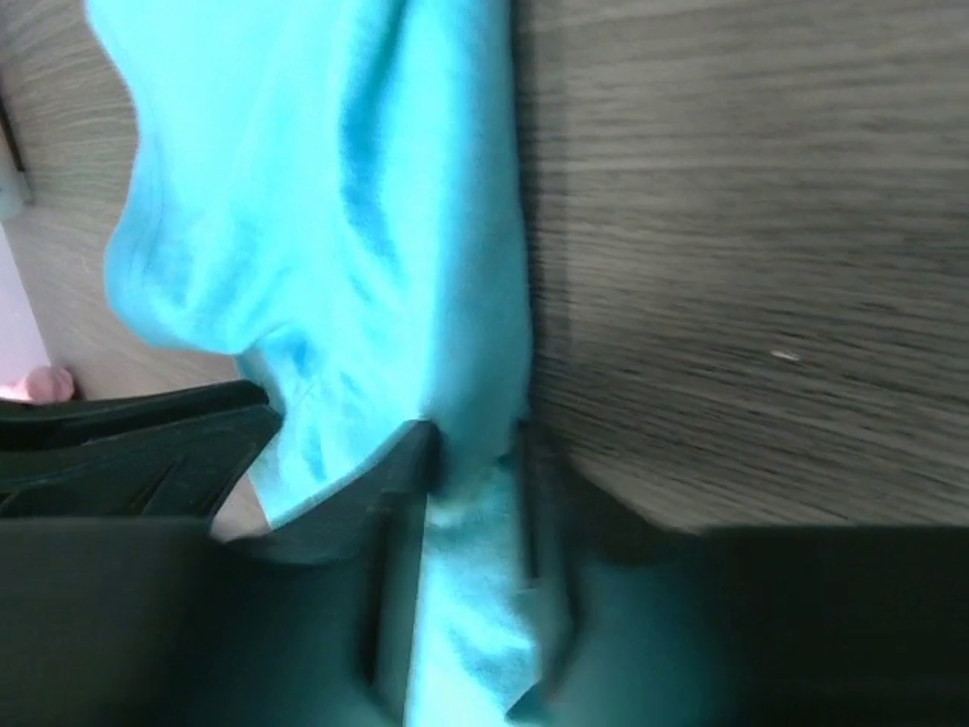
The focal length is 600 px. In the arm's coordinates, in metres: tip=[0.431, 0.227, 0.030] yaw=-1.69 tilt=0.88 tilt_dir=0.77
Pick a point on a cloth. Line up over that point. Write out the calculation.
Cloth: pixel (318, 230)
Going straight down, the gripper lands at: (475, 434)
Offset right in the picture ≈ -0.047 m
Offset up in the picture ≈ 0.047 m
Picture right, in the arm's axes = (cos(yaw), sin(yaw)) = (cos(-1.69), sin(-1.69)) = (-0.119, -0.993)
Picture up, in the arm's axes = (-sin(yaw), cos(yaw)) = (0.993, -0.119)
Move = offset right × picture right + offset up × picture up = -0.047 × (-0.119, -0.993) + 0.047 × (0.993, -0.119) = (0.052, 0.041) m
Target = tip + move = (0.431, 0.227) + (0.052, 0.041) = (0.483, 0.268) m
Distance to move = √(0.052² + 0.041²) = 0.066 m
Lined up before the move (within 0.02 m)? 0.066 ≥ 0.02, so no
